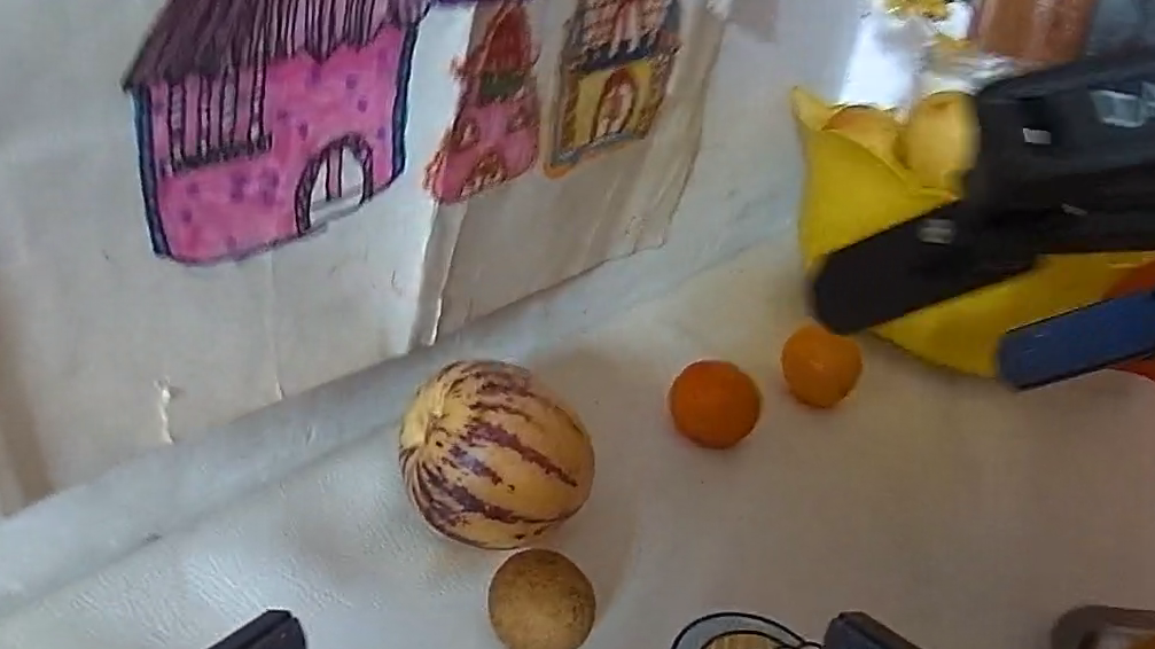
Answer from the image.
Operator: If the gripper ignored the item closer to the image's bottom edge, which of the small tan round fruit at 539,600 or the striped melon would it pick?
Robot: The striped melon.
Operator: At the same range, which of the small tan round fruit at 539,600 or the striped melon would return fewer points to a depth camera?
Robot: The small tan round fruit.
